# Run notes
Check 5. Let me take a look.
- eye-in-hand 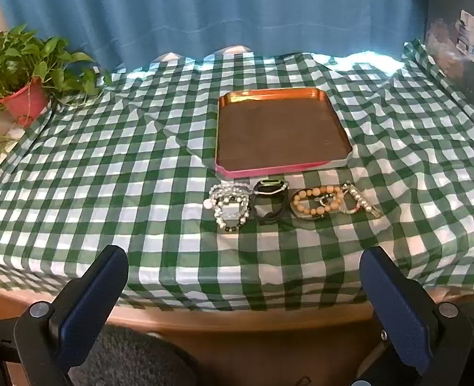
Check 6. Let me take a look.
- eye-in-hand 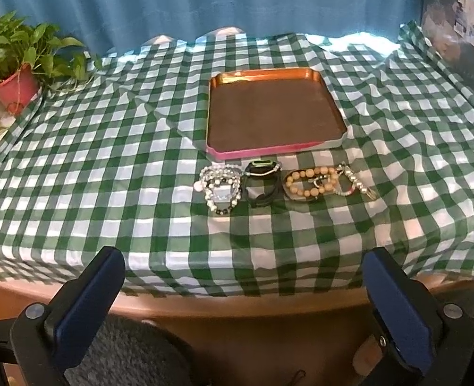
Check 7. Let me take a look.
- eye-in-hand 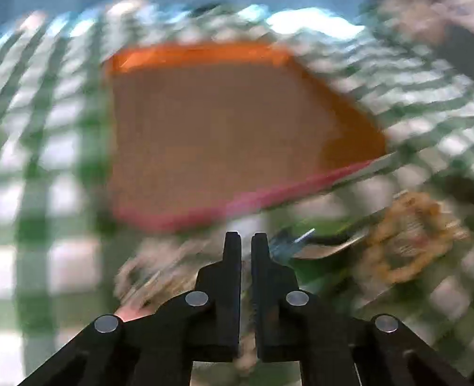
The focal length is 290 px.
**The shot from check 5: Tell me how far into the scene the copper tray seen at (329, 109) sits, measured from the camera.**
Estimated at 605 mm.

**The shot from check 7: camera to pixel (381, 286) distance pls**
It's roughly 171 mm from the lens.

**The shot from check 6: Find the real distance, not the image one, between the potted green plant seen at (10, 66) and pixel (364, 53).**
They're about 972 mm apart.

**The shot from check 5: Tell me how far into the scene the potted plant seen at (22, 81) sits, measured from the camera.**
Somewhere near 588 mm.

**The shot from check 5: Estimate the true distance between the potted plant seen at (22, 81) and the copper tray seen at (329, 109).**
Straight line: 803 mm.

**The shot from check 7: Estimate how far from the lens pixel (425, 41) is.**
Roughly 473 mm from the viewpoint.

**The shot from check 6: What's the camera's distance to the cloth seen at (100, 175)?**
Around 496 mm.

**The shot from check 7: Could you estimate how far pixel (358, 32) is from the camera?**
528 mm from the camera.

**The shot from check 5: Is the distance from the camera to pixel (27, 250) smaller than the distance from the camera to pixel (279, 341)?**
Yes.

